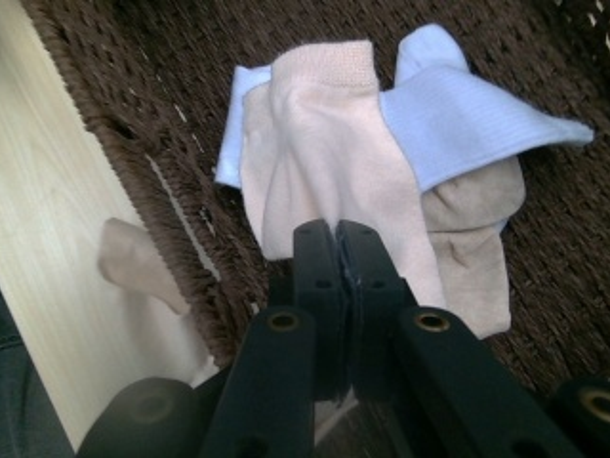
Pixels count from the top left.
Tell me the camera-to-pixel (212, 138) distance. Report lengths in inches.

10.9

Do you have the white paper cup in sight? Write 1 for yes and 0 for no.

0

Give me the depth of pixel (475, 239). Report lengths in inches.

8.9

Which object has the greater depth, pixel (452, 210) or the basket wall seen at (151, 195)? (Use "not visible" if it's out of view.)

pixel (452, 210)

